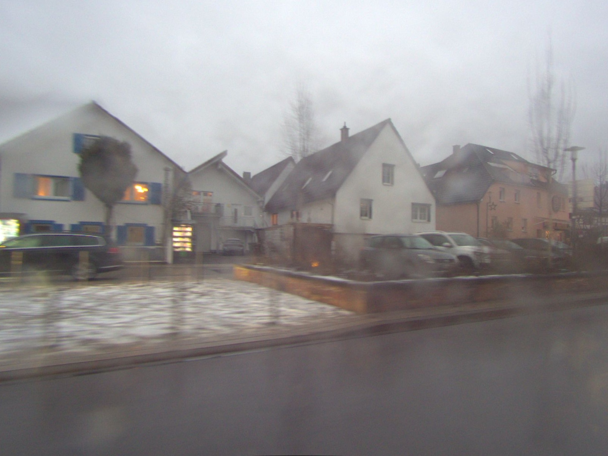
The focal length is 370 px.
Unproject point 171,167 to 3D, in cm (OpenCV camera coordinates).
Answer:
(-742, -326, 2096)

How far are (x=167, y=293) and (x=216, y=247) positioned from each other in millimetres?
27121

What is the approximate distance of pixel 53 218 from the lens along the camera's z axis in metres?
18.5

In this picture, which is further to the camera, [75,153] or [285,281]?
[75,153]

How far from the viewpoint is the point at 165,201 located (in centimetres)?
2054

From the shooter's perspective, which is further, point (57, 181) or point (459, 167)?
point (459, 167)

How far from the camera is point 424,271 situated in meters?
8.02

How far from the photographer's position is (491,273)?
8.49 m

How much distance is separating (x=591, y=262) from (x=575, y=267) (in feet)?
4.42

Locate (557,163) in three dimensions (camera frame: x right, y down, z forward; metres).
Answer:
(7.23, -1.77, 10.76)

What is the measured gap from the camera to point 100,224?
19260 mm

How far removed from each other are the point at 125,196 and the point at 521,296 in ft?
61.5

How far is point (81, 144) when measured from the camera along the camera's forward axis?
19120mm

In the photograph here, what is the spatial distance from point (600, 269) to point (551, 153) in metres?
3.38

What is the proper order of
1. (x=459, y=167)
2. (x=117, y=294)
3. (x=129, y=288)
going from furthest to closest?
(x=459, y=167)
(x=129, y=288)
(x=117, y=294)

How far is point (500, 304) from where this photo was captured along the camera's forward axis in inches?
290

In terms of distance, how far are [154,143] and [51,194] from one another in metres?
5.55

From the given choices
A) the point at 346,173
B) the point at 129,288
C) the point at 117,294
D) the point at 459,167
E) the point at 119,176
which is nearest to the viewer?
the point at 117,294

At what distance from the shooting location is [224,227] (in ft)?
120

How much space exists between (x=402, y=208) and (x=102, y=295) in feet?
71.0

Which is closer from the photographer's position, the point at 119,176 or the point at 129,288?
the point at 129,288

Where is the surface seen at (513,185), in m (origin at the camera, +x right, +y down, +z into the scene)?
(20.15, -3.96, 36.28)

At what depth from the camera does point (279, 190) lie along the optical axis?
3489 cm
